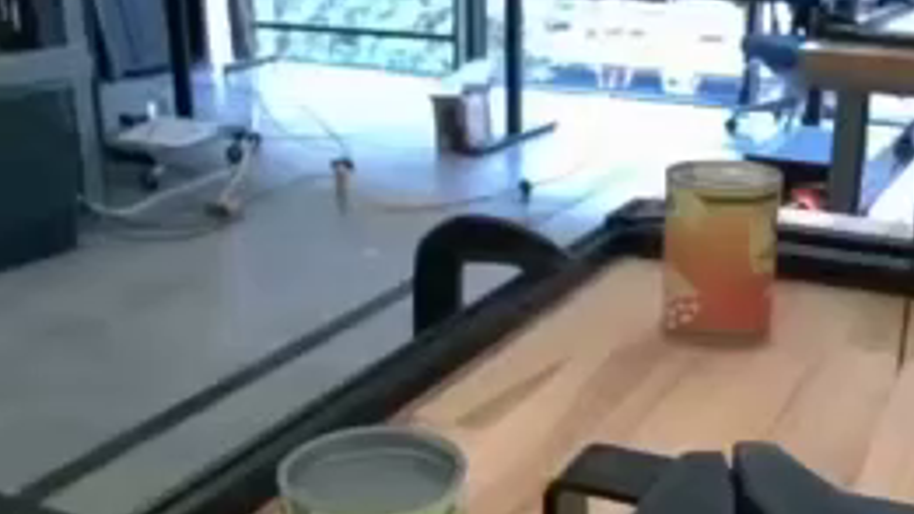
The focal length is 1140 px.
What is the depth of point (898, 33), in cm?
215.6
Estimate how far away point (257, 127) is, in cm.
444.2
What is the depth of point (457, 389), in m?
0.592
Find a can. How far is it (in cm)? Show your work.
Location: (723, 194)
Edge pixels: (716, 338), (724, 164)
Size in the image = √((724 − 716)² + (338 − 164)²) = 174 px
Actual size ≈ 10.2 cm
Depth = focal length × actual size / size in the image = 1140 × 10.2 / 174 = 66.8 cm
